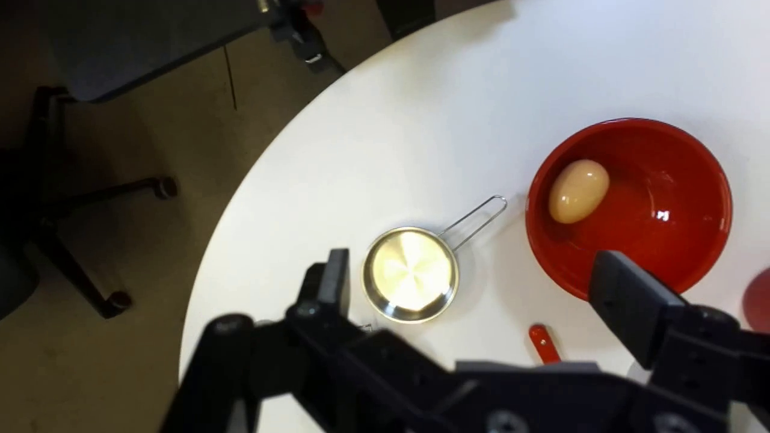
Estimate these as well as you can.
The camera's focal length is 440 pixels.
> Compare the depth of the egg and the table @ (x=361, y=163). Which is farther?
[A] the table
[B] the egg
[A] the table
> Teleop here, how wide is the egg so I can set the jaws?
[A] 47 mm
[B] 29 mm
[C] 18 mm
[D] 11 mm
[A] 47 mm
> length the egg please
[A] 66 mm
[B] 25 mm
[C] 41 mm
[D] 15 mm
[A] 66 mm
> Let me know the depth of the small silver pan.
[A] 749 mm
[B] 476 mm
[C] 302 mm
[B] 476 mm
